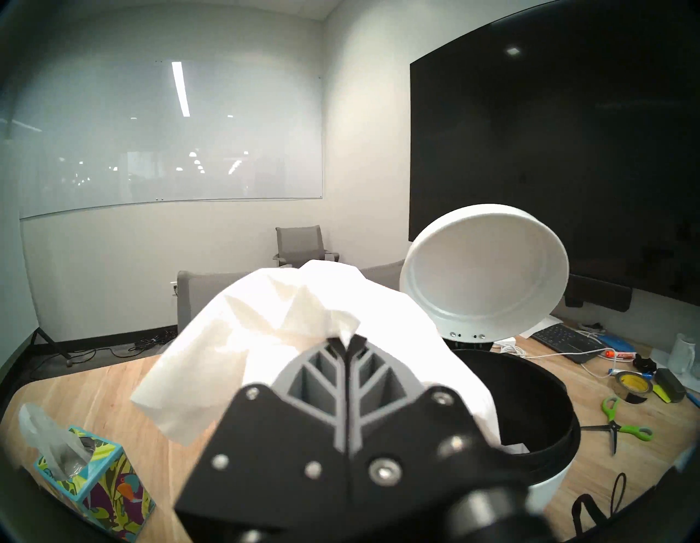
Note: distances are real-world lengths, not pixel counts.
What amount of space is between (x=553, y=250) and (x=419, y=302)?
15.4cm

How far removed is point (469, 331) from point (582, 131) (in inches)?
32.46

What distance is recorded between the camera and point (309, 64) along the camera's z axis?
7.605 feet

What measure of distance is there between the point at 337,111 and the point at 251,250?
1.440 m

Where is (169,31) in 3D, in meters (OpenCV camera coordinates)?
(-1.501, -1.998, 1.690)

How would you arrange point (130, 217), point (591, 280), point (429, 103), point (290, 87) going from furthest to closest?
point (290, 87) > point (130, 217) > point (429, 103) > point (591, 280)

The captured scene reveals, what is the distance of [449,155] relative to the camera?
3.752ft

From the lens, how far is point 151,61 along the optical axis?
169.7cm

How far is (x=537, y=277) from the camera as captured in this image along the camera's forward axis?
0.276 m

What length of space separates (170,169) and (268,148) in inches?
33.39

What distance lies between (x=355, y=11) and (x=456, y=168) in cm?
174.2

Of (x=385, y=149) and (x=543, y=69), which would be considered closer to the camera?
(x=543, y=69)

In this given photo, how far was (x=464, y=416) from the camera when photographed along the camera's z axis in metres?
0.066

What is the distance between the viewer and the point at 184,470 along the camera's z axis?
0.366m

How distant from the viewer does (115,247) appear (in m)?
1.873

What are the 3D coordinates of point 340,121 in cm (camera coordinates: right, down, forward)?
(-6.7, -126.1, 218.0)

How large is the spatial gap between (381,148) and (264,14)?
6.081ft

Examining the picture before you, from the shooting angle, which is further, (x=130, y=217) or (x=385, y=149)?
(x=130, y=217)

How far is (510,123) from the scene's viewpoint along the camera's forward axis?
2.859ft

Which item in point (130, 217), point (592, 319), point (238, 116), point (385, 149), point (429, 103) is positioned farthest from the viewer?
point (238, 116)

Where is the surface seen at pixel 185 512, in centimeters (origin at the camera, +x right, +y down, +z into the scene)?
(-3.2, 4.8, 4.0)

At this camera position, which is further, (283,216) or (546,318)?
(283,216)

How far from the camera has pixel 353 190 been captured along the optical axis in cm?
212.4
